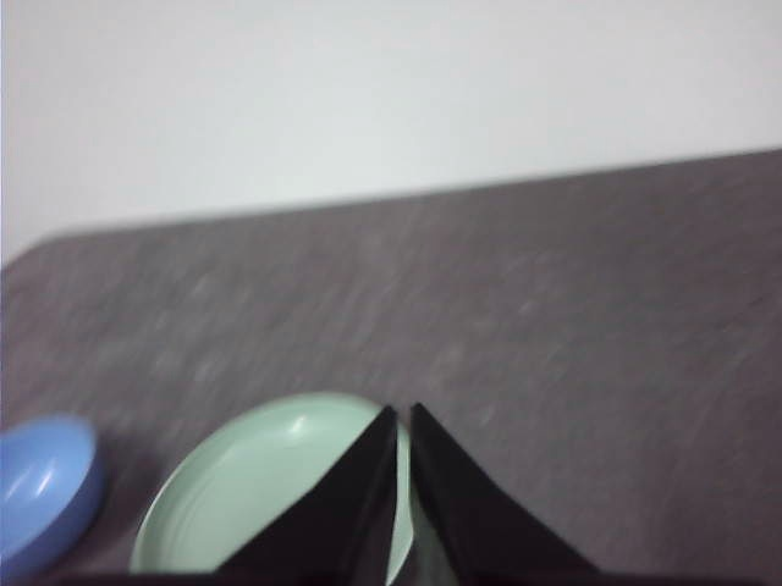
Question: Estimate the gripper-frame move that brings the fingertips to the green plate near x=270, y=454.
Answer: left: 10.4 cm, down: 20.8 cm, forward: 25.8 cm

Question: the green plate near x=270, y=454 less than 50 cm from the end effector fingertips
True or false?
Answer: true

